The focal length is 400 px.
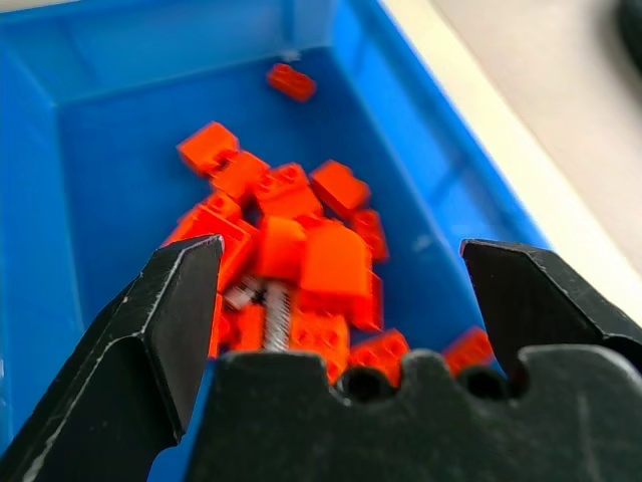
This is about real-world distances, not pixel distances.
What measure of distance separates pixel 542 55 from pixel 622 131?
0.278 ft

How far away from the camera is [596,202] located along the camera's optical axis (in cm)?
25.5

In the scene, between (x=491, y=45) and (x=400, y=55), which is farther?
(x=491, y=45)

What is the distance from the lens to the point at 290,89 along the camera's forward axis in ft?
0.880

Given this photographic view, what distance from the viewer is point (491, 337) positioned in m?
0.090

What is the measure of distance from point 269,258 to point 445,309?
9.8 cm

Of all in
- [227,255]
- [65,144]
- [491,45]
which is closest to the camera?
[227,255]

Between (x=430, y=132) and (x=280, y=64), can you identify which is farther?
(x=280, y=64)

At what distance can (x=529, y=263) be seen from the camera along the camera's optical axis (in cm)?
7.3

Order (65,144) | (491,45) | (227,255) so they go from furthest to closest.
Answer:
(491,45) → (65,144) → (227,255)

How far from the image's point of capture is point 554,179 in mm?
261

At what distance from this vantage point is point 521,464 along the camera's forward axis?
0.041m

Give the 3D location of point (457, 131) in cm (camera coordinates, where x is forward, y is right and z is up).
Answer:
(19.3, 6.9, 5.3)

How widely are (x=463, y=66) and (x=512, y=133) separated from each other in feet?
0.217

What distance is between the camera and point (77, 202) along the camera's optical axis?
0.231 m

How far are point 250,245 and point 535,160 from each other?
0.663ft

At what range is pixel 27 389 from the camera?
0.140m

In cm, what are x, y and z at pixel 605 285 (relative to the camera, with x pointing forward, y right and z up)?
(22.9, 16.9, -2.7)

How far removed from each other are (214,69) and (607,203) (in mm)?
279

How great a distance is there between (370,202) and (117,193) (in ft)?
0.502

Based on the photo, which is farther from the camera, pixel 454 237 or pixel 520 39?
pixel 520 39

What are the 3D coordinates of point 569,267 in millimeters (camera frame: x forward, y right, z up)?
(71, 46, -5)

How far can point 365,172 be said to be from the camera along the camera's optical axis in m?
0.253
